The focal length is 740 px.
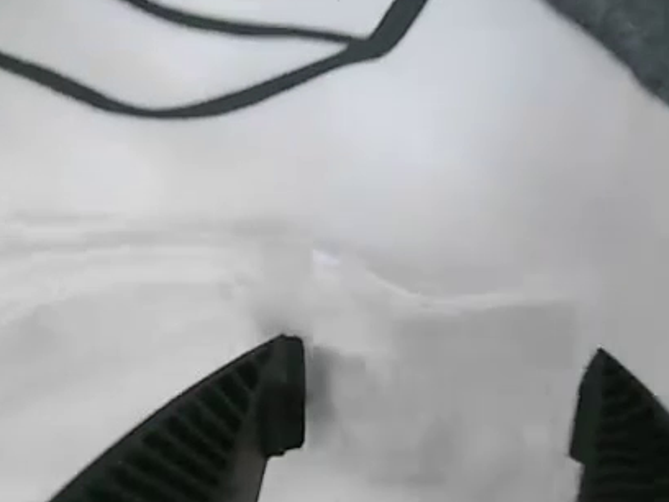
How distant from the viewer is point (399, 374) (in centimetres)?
13.5

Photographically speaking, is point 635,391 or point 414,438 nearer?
point 635,391

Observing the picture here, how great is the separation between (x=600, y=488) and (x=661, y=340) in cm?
6.7

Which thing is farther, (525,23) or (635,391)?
(525,23)

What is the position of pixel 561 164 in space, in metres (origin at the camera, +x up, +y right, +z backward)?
(0.017, 0.044, -0.141)

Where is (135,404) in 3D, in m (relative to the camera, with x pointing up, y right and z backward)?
(-0.027, -0.035, -0.133)

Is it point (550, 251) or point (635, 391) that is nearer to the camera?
point (635, 391)

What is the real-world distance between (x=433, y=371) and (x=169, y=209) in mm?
56

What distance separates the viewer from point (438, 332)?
13.5 centimetres

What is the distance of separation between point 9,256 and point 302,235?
50 mm

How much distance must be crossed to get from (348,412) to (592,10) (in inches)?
3.47

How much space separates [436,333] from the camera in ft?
0.441

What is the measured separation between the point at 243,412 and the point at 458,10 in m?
0.081

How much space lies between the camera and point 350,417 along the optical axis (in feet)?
0.451

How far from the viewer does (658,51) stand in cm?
14.0

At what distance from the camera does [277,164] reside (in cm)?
13.6

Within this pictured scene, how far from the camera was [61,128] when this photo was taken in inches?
5.16

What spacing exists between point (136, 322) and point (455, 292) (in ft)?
0.186

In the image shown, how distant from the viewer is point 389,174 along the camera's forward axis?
5.44 inches

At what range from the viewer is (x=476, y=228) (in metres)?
0.137

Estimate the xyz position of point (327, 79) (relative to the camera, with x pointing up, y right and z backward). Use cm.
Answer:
(3.1, -0.1, -13.4)
